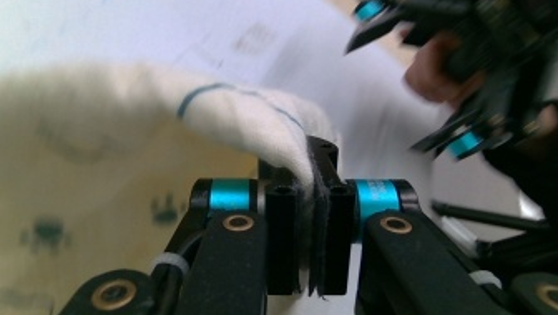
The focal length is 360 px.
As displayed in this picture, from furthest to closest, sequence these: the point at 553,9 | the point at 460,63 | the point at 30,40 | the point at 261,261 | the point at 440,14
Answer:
1. the point at 460,63
2. the point at 440,14
3. the point at 553,9
4. the point at 30,40
5. the point at 261,261

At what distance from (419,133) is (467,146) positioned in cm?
15.1

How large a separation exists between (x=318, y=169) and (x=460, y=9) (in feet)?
0.701

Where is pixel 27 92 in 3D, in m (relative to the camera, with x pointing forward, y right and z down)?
(0.138, -0.101, -0.026)

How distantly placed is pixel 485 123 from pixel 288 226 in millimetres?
199

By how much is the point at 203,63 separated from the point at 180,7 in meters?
0.054

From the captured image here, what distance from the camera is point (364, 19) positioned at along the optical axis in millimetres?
248

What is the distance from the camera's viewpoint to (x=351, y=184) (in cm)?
8.8

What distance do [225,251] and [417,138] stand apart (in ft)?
1.109

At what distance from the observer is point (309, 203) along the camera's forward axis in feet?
0.285

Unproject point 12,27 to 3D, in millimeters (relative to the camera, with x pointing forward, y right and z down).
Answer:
(188, -147, -72)

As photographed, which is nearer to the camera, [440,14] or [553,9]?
[553,9]

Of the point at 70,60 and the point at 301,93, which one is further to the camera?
the point at 301,93

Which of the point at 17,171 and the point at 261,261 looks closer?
the point at 261,261

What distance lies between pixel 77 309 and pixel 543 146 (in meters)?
0.370

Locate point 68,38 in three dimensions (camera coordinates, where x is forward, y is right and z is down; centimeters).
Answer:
(20.5, -12.5, -7.0)

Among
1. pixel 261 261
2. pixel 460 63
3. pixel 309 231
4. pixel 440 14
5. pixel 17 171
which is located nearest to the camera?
pixel 261 261

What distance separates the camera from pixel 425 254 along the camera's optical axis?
0.214ft

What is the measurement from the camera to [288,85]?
0.295m

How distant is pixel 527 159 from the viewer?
13.00 inches

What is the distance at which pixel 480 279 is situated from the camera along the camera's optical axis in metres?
0.064

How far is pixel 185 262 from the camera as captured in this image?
2.65 inches

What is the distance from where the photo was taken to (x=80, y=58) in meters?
0.203
